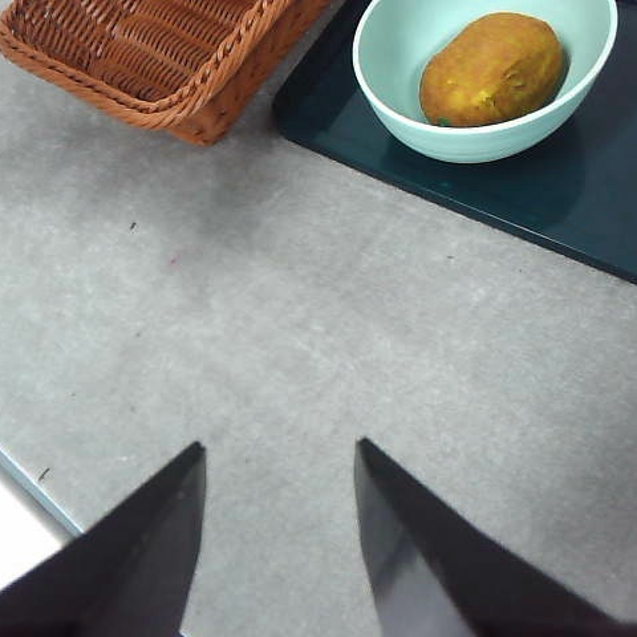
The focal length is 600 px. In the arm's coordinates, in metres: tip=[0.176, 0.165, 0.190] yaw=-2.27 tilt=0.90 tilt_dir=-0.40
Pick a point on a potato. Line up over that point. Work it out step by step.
Potato: pixel (493, 69)
Going straight down, the gripper lands at: (406, 548)
Gap right in the picture ≈ 0.068 m
Gap up in the picture ≈ 0.208 m
Picture right, in the arm's axes = (cos(yaw), sin(yaw)) = (cos(-2.27), sin(-2.27)) = (-0.644, -0.765)
Picture up, in the arm's axes = (-sin(yaw), cos(yaw)) = (0.765, -0.644)
Move = gap right × picture right + gap up × picture up = 0.068 × (-0.644, -0.765) + 0.208 × (0.765, -0.644) = (0.115, -0.186) m
New position = tip + move = (0.176, 0.165) + (0.115, -0.186) = (0.291, -0.021) m
Length of the move = √(0.115² + (-0.186)²) = 0.219 m
Lined up before moving (within 0.02 m)? 0.219 ≥ 0.02, so no
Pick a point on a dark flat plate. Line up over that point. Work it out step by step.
Dark flat plate: pixel (585, 199)
Going straight down, the gripper lands at: (406, 548)
Gap right in the picture ≈ 0.102 m
Gap up in the picture ≈ 0.159 m
Picture right, in the arm's axes = (cos(yaw), sin(yaw)) = (cos(-2.27), sin(-2.27)) = (-0.644, -0.765)
Picture up, in the arm's axes = (-sin(yaw), cos(yaw)) = (0.765, -0.644)
Move = gap right × picture right + gap up × picture up = 0.102 × (-0.644, -0.765) + 0.159 × (0.765, -0.644) = (0.056, -0.180) m
New position = tip + move = (0.176, 0.165) + (0.056, -0.180) = (0.232, -0.015) m
Length of the move = √(0.056² + (-0.180)²) = 0.189 m
Lined up before moving (within 0.02 m)? 0.189 ≥ 0.02, so no
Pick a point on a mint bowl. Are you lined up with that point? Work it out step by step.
Mint bowl: pixel (478, 137)
Going straight down, the gripper lands at: (406, 548)
Gap right in the picture ≈ 0.055 m
Gap up in the picture ≈ 0.166 m
Picture right, in the arm's axes = (cos(yaw), sin(yaw)) = (cos(-2.27), sin(-2.27)) = (-0.644, -0.765)
Picture up, in the arm's axes = (-sin(yaw), cos(yaw)) = (0.765, -0.644)
Move = gap right × picture right + gap up × picture up = 0.055 × (-0.644, -0.765) + 0.166 × (0.765, -0.644) = (0.092, -0.149) m
New position = tip + move = (0.176, 0.165) + (0.092, -0.149) = (0.268, 0.016) m
Length of the move = √(0.092² + (-0.149)²) = 0.175 m
Lined up (within 0.02 m)? 0.175 ≥ 0.02, so no
